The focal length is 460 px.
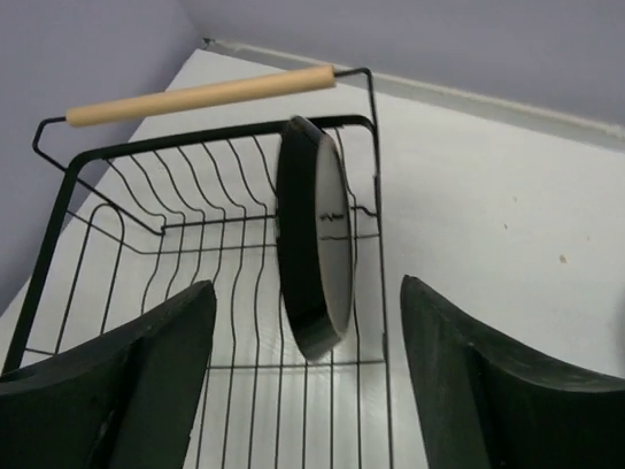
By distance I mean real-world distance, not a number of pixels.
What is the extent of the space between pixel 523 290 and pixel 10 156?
59.6 centimetres

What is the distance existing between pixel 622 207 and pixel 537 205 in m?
0.081

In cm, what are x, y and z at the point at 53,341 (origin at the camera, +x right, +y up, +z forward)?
(-30.6, -12.7, 54.0)

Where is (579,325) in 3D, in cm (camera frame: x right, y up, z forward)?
(24.9, -8.5, 41.4)

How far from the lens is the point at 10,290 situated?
0.601m

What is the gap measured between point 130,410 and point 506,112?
21.55 inches

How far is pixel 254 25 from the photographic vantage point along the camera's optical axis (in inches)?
25.48

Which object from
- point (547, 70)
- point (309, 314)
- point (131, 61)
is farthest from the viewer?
point (131, 61)

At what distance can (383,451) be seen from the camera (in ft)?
1.341

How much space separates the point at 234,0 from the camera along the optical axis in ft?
2.024

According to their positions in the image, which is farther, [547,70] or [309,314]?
[547,70]

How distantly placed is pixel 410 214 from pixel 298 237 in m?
0.246

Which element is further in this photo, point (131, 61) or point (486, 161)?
point (131, 61)

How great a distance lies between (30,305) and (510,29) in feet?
1.690

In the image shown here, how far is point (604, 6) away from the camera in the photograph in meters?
0.381

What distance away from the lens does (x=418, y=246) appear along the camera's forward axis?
1.588 ft

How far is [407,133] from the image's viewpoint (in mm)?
547

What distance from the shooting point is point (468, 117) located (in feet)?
1.766

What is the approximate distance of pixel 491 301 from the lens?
1.454ft

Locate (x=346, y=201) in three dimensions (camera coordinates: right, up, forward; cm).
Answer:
(3.2, 3.0, 42.1)

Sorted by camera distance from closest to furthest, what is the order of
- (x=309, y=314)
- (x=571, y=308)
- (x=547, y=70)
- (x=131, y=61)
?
(x=309, y=314), (x=571, y=308), (x=547, y=70), (x=131, y=61)

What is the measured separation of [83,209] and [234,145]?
225 mm

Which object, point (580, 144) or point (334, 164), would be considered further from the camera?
point (580, 144)
